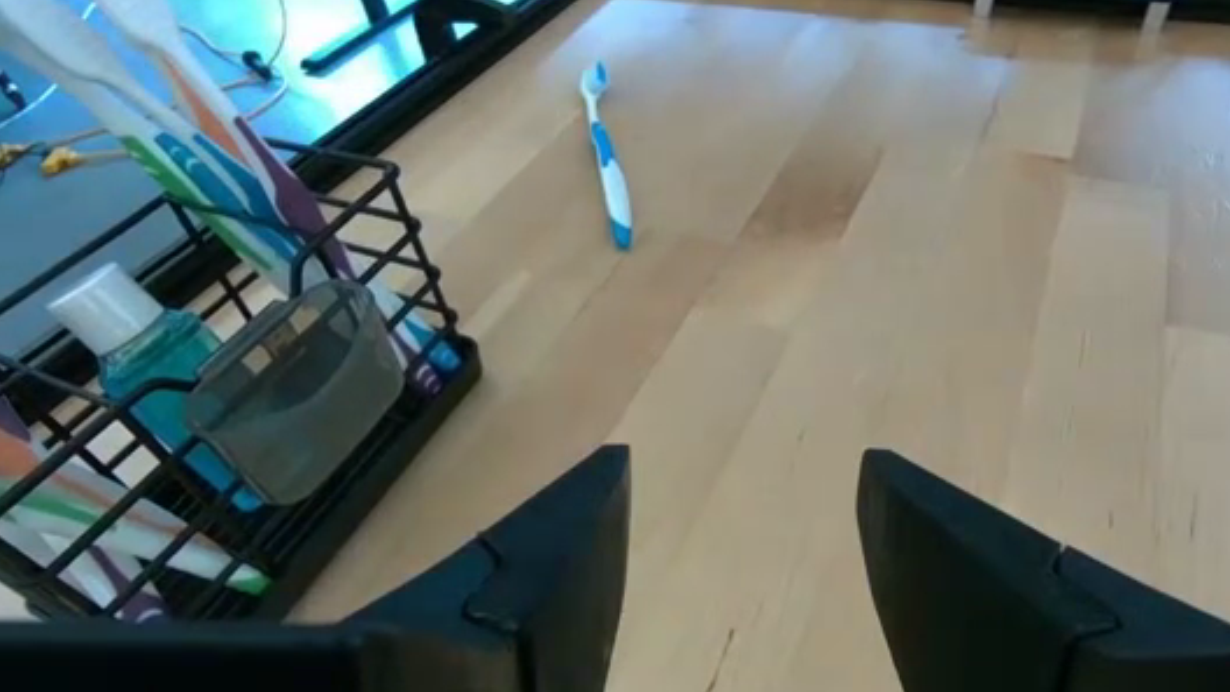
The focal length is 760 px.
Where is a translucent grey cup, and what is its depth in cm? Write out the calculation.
Position in the image: (294, 397)
Endpoints: (227, 460), (379, 309)
Apparent span = √((379 − 227)² + (460 − 309)²) = 214 px
Real span ≈ 6.2 cm
Distance from the camera = focal length × real span / apparent span = 760 × 6.2 / 214 = 22.0 cm
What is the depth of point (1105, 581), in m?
0.07
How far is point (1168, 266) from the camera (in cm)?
33.4
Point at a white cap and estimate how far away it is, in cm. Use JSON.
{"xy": [103, 304], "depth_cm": 22.9}
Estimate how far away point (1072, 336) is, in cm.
31.0
